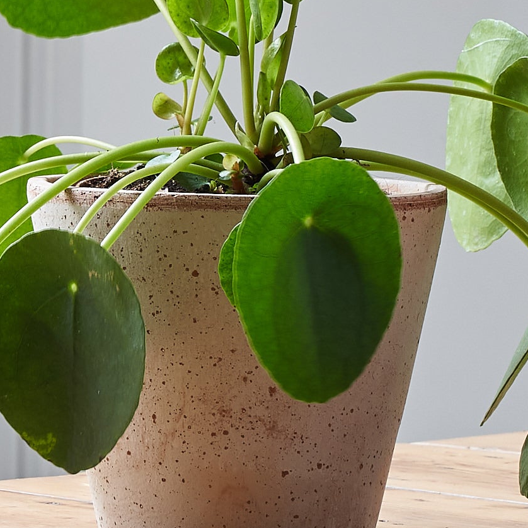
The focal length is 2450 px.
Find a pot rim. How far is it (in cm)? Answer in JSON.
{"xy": [209, 201], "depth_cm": 83.4}
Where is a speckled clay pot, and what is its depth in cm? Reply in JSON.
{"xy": [233, 405], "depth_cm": 84.4}
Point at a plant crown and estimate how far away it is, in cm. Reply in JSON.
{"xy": [261, 155], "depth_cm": 86.4}
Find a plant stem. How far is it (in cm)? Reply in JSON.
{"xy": [84, 172], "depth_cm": 85.2}
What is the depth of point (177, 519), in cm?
86.1
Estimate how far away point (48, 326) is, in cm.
77.6
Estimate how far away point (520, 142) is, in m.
0.873
